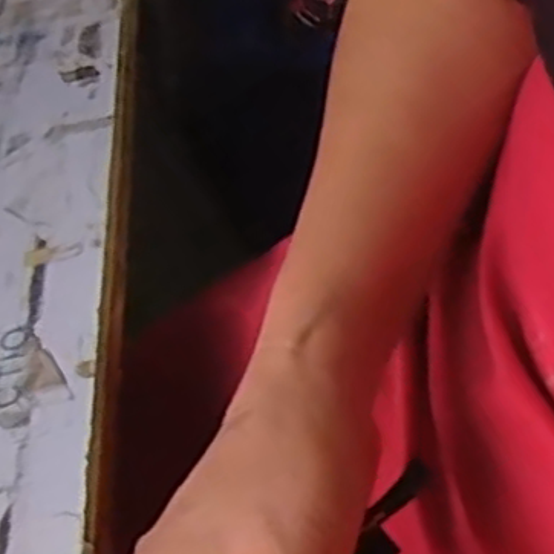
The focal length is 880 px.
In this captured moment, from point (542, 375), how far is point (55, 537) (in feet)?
0.65

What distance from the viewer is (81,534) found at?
0.37m

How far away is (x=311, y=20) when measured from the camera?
811mm

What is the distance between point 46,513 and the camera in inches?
14.88

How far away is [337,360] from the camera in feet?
0.93

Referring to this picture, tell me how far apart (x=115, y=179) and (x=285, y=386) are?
249 millimetres

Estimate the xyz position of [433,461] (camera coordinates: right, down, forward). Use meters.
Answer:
(0.063, 0.073, 0.360)

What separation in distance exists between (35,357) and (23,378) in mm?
11

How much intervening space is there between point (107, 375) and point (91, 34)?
0.27 m

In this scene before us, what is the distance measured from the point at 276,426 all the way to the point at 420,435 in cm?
11.9

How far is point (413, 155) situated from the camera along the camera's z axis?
31.8 cm

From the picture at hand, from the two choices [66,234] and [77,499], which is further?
[66,234]

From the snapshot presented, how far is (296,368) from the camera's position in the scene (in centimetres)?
28.0

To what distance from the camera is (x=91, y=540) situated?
36.9 cm

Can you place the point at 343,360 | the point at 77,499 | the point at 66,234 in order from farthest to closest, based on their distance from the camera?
the point at 66,234 → the point at 77,499 → the point at 343,360

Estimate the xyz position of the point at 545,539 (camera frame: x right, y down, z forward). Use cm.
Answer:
(8.9, 8.6, 29.5)

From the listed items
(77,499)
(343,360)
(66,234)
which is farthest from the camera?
(66,234)

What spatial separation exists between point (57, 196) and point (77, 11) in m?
0.18

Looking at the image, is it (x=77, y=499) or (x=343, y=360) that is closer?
(x=343, y=360)

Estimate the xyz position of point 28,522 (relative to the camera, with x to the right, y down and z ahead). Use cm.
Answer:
(-9.6, 9.4, 37.8)

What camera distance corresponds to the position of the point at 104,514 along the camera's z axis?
0.38 m

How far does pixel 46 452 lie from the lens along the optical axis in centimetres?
39.6
